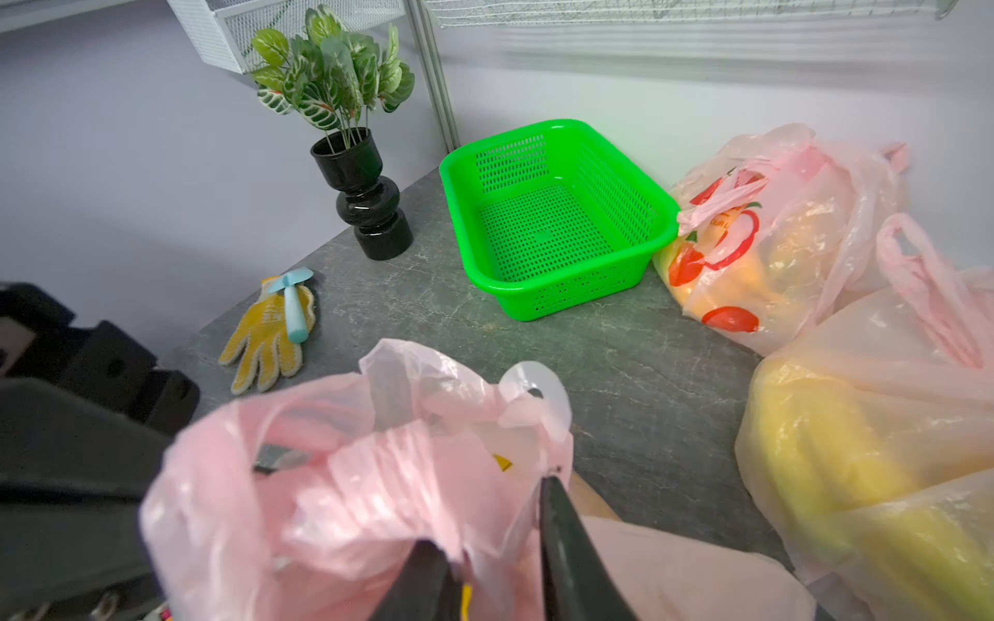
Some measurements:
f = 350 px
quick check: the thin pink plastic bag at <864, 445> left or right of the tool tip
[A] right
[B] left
A
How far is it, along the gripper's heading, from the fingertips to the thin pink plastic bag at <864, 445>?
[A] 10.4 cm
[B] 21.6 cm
A
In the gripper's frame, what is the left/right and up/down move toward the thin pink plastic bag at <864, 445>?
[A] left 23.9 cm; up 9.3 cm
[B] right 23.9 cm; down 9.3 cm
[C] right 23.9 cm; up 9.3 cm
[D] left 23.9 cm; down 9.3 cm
B
